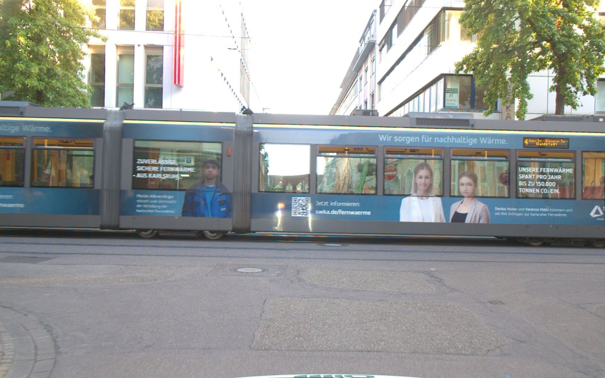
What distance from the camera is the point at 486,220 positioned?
13.6 metres

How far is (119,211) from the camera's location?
13.4 meters

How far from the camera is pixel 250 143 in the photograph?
44.3 feet

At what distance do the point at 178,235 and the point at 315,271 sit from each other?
18.0ft

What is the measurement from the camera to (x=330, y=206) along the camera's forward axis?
13.5m

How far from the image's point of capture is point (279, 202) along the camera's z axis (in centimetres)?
1341

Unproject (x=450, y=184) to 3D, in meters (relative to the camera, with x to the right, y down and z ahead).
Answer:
(3.83, -0.03, 13.60)

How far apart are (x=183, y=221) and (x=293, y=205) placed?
2.90m

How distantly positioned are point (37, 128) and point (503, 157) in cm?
1349

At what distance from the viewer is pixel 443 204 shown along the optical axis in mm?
13531

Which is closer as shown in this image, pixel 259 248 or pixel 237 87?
pixel 259 248

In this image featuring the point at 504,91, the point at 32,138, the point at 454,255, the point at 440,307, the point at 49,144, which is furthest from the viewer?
the point at 504,91

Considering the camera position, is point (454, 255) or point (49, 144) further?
point (49, 144)

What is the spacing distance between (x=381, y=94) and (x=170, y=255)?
34.7 m

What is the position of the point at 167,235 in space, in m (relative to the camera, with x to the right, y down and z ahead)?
(-3.77, 1.28, 13.73)

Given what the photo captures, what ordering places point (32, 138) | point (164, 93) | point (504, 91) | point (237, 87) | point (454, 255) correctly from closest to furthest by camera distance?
1. point (454, 255)
2. point (32, 138)
3. point (504, 91)
4. point (164, 93)
5. point (237, 87)

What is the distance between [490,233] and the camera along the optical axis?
13579mm

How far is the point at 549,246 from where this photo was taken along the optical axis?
46.1 ft

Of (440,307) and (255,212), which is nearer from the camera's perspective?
(440,307)

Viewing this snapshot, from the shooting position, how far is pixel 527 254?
40.6 ft

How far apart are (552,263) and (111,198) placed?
1077 cm

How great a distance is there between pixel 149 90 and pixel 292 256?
16096 millimetres

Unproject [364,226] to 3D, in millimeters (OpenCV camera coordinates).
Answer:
(1502, 1035, 13459)
